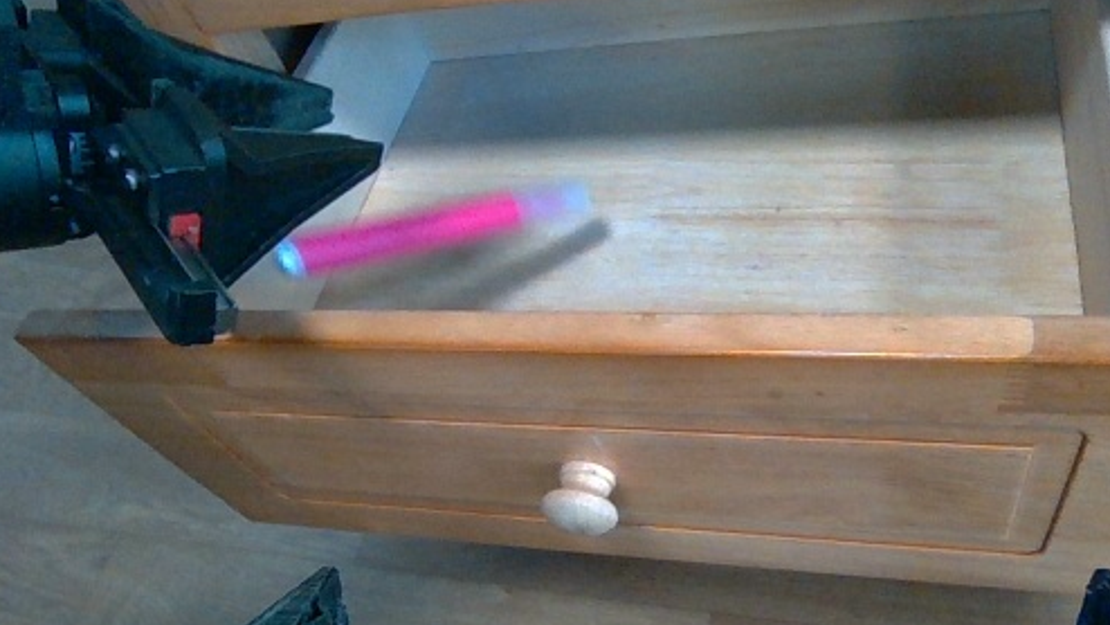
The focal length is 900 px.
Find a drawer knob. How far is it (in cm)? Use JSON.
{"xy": [578, 509], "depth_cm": 28.1}
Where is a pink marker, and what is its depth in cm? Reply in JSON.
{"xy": [468, 221], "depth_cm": 38.9}
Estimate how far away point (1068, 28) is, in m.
0.37
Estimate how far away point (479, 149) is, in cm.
45.9
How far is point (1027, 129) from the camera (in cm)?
38.4
